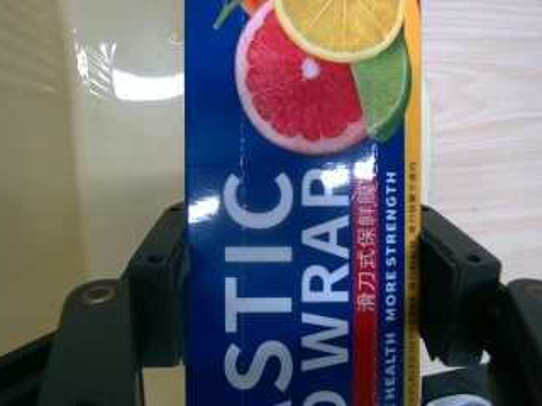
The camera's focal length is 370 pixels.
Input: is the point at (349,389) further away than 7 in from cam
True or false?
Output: False
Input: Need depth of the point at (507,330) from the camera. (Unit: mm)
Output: The depth is 68 mm.
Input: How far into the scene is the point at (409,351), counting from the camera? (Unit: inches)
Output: 3 in or so.
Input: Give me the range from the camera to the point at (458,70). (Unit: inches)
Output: The point at (458,70) sits about 12 in away.
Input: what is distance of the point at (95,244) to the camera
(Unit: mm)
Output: Its depth is about 246 mm.
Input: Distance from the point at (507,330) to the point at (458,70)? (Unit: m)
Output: Best guess: 0.28 m.
